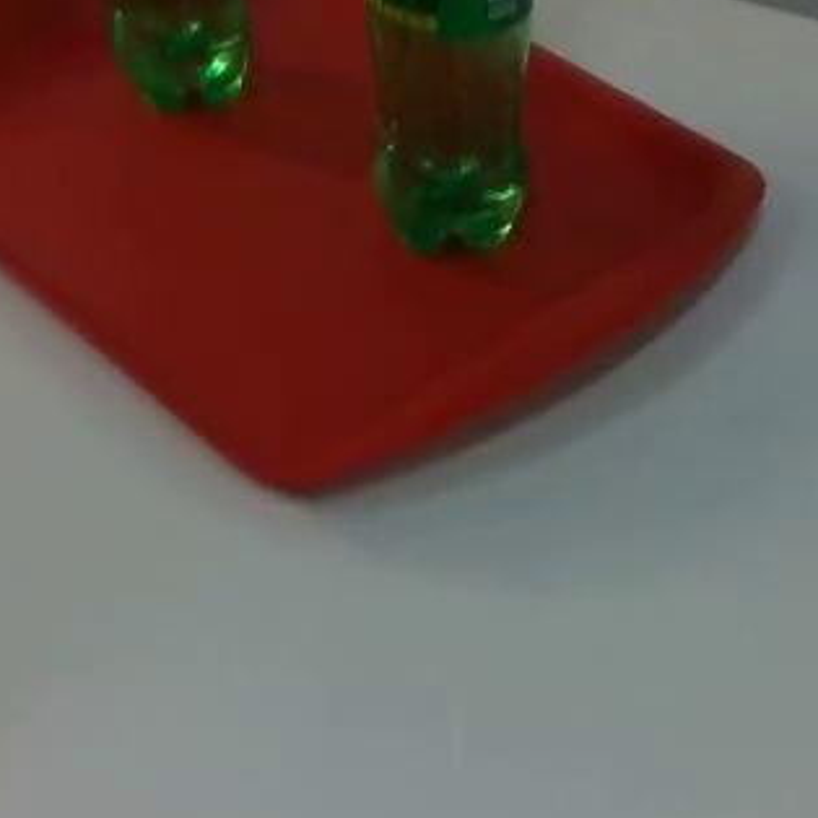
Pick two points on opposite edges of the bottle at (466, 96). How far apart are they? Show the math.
Real size: about 5.4 cm
Opposite edges: (377, 96), (523, 96)
Apparent size = 523 - 377 = 146 px
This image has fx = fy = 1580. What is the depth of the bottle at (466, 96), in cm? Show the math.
Depth = focal length * real size / apparent size = 1580 * 5.4 / 146 = 58.4 cm
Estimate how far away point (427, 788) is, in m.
0.46
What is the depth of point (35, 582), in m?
0.52
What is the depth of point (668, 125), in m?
0.66
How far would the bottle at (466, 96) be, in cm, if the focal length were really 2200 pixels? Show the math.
Depth = focal length * real size / apparent size = 2200 * 5.4 / 146 = 81.4 cm
